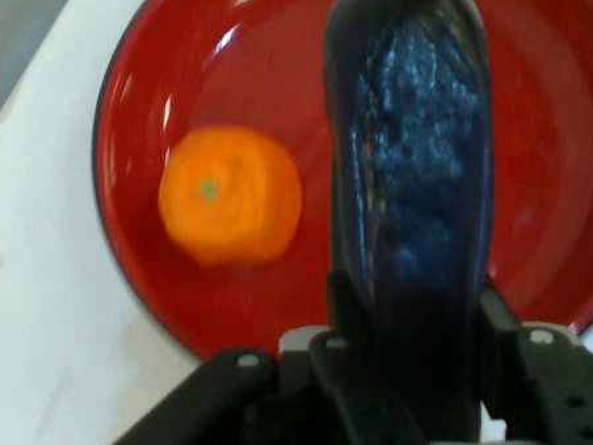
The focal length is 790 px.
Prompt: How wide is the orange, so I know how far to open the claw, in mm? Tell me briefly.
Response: Looks like 65 millimetres.

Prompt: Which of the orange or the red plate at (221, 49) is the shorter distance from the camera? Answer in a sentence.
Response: The orange is the nearer one.

